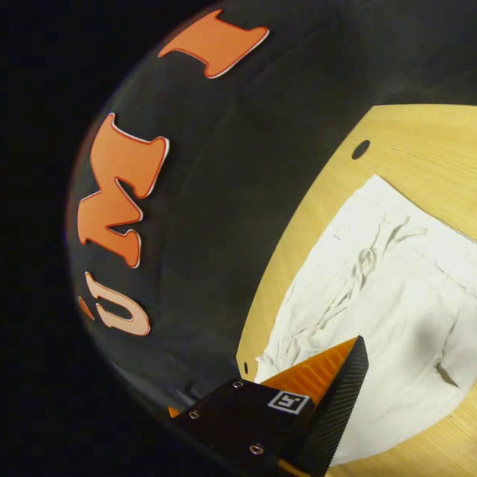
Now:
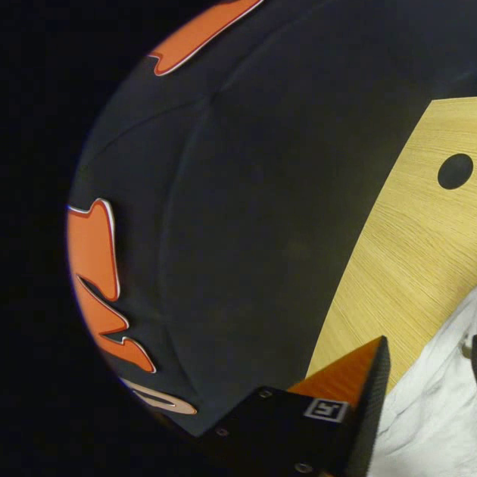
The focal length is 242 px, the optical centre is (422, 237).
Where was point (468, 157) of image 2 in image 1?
[370, 141]
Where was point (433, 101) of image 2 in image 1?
[373, 107]
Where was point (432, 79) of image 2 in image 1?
[374, 91]
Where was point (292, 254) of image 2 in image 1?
[262, 196]
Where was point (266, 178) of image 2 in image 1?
[257, 146]
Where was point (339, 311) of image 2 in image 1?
[284, 242]
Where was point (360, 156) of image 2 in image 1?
[315, 140]
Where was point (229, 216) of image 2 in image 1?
[231, 165]
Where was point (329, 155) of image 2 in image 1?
[296, 137]
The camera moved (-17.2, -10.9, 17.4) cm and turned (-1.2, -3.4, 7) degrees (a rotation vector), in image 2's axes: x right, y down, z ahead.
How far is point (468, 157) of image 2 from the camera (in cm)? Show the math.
In image 1: (370, 141)
Lens distortion: too large to triangulate
Depth by eye ≈ 29.9 cm
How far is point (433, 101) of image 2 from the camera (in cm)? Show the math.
In image 1: (373, 107)
Lens distortion: too large to triangulate
Depth by eye ≈ 39.6 cm
